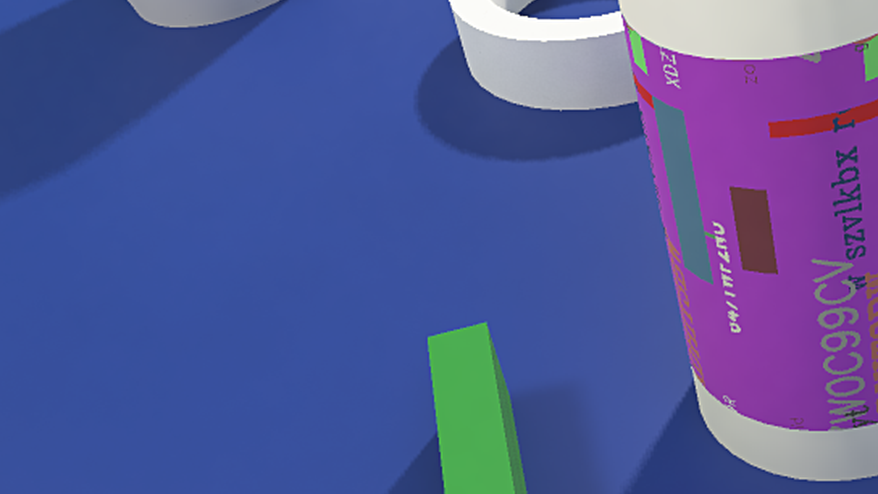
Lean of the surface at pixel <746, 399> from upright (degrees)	0 degrees
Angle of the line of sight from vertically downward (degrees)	54 degrees
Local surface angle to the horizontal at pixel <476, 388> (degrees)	0 degrees
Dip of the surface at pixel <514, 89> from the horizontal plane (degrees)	90 degrees
